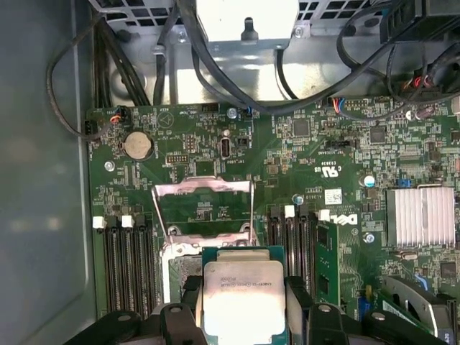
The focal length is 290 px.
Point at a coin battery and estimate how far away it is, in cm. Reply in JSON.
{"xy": [139, 145], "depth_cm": 21.0}
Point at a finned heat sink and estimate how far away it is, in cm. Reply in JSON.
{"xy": [420, 215], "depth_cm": 20.8}
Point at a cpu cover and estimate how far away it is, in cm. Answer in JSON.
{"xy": [203, 184], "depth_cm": 21.6}
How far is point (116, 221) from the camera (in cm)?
20.0
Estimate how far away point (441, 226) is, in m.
0.21
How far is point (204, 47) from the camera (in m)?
0.15
